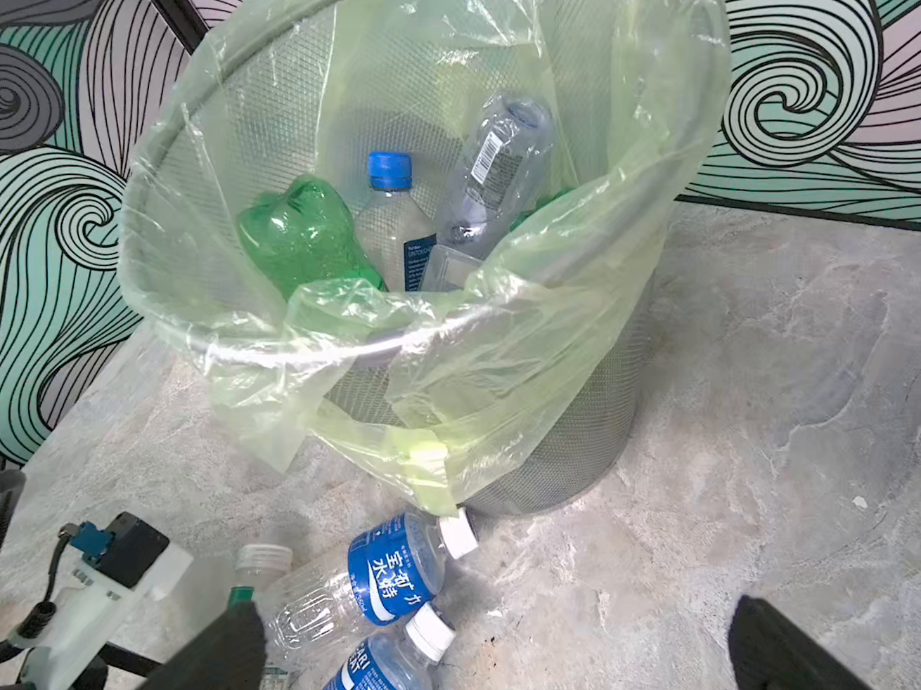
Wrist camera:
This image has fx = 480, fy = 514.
[request] Locate a green bottle and estimate the distance from the camera (millimeters).
[reply] (304, 233), 269 millimeters
